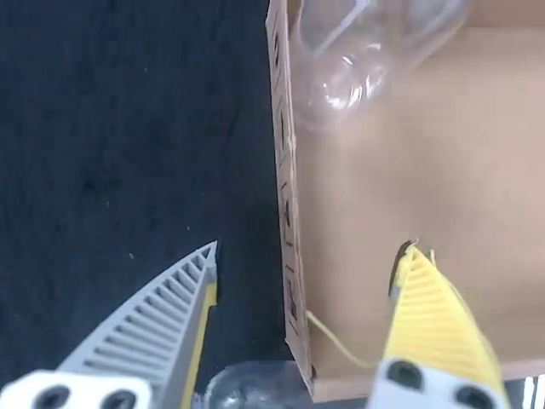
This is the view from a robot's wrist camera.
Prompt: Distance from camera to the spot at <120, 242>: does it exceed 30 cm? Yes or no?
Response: no

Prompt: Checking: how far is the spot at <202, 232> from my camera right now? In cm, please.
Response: About 17.6 cm from the camera.

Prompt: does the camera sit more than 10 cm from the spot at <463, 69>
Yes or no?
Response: yes

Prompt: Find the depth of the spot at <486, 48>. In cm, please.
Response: Roughly 19.7 cm from the viewpoint.

